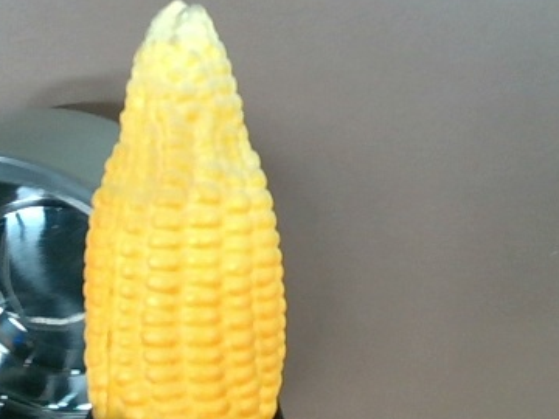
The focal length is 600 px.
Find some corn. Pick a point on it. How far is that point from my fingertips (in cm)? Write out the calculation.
Where the fingertips would meet: pixel (189, 415), depth: about 16.4 cm
Corn: pixel (182, 275), depth: about 11.6 cm
Forward = object depth - fingertip depth = 11.6 - 16.4 = -4.8 cm
Right of the fingertips: about 0.2 cm
Down from the fingertips: about -4.5 cm
Total distance = sqrt(forward^2 + right^2 + down^2) = sqrt((-4.8)^2 + 0.2^2 + (-4.5)^2) = 6.6 cm
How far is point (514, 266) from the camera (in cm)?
42.0
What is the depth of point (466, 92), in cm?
38.9
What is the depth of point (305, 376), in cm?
46.0
